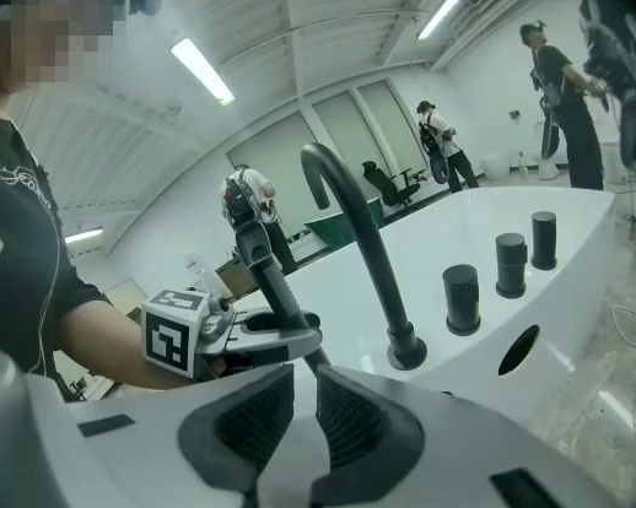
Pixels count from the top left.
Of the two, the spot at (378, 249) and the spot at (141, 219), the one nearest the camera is the spot at (378, 249).
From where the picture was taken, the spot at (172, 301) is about 17 centimeters away.
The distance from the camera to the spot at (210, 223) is 322 centimeters.
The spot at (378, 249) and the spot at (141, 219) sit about 480 centimeters from each other.
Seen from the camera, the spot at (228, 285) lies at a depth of 308 centimeters.
